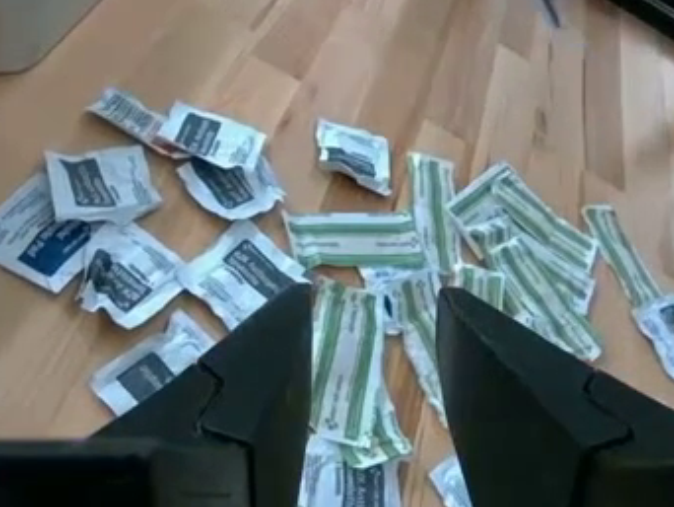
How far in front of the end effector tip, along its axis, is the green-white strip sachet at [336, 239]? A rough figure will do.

24 cm

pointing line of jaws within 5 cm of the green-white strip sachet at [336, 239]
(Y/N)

N

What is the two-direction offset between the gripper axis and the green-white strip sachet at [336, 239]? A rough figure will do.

1 cm to the left / 8 cm down

